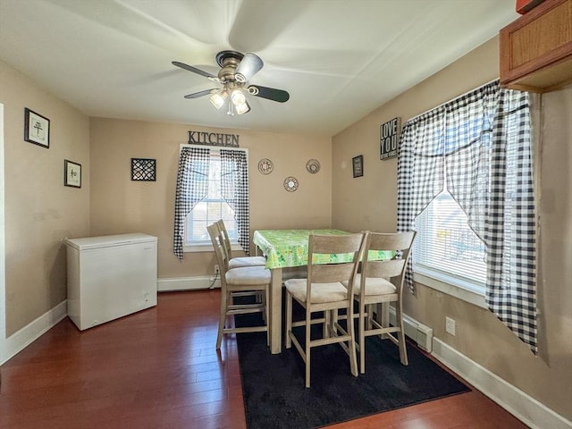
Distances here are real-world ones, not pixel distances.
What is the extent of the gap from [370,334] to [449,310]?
2.16ft

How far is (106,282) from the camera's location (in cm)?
248

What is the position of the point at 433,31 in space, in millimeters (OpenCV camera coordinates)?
(952, -1176, 1562)

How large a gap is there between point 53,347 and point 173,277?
1476mm

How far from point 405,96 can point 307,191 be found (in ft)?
6.46

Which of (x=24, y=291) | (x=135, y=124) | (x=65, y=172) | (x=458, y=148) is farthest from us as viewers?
(x=135, y=124)

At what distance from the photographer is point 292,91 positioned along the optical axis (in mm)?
2426

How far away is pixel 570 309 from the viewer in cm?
125

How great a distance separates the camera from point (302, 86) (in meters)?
2.32

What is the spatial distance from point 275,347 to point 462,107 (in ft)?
7.67

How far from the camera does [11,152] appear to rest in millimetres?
1986

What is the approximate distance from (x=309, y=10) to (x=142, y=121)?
2.86 m

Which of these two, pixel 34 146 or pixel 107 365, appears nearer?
pixel 107 365

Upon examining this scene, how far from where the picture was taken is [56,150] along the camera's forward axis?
2543 millimetres

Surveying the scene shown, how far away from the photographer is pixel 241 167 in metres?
3.62

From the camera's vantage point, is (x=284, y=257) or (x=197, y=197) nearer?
(x=284, y=257)

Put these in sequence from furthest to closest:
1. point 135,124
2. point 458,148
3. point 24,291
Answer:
point 135,124, point 24,291, point 458,148

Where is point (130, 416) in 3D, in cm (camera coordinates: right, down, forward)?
(-90, 117, 141)

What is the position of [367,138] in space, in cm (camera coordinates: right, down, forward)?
(101, -93, 300)

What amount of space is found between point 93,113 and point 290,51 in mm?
2749

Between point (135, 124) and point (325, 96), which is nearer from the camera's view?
point (325, 96)

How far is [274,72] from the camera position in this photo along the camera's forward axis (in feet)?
6.78

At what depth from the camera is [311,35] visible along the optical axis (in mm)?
1603
